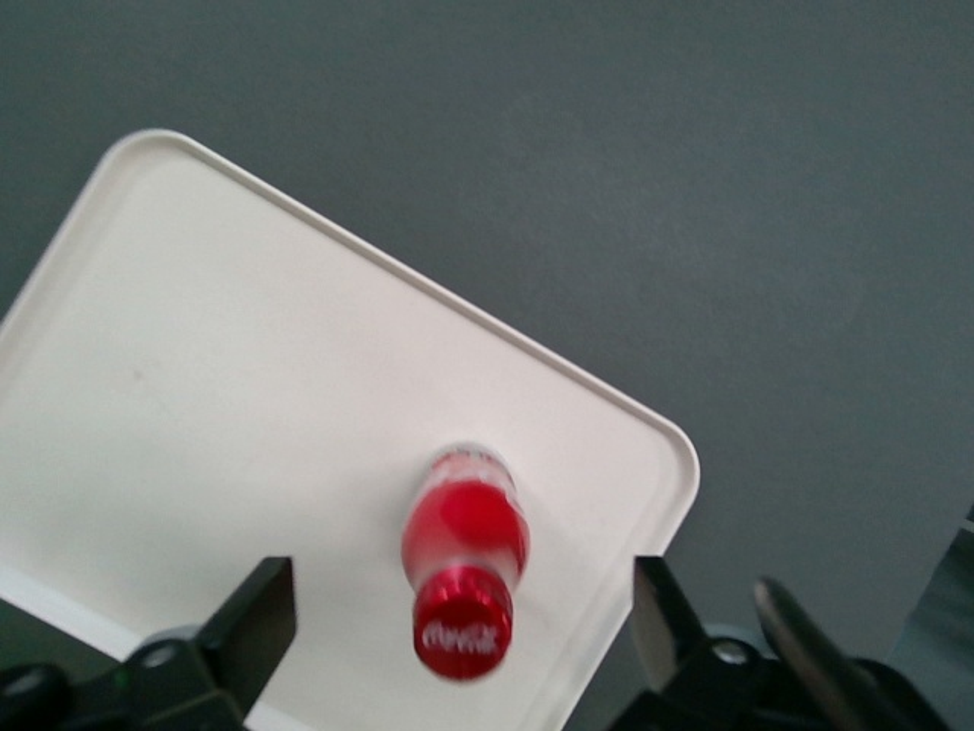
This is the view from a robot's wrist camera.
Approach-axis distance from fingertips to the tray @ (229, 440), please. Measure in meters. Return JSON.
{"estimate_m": 0.171}
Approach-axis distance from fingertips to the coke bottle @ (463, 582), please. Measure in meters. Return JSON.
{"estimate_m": 0.039}
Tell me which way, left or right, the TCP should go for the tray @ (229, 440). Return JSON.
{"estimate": "left"}
